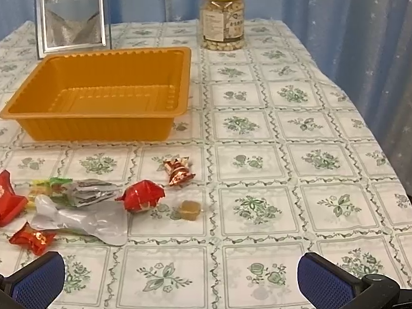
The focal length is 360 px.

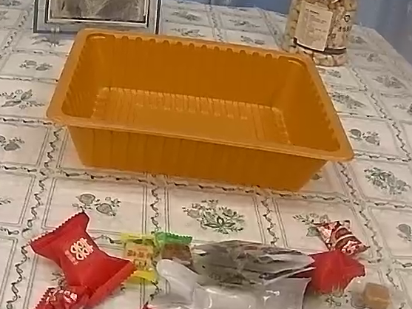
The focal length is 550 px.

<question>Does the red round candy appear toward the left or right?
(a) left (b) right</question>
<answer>b</answer>
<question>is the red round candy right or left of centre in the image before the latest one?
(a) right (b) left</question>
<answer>b</answer>
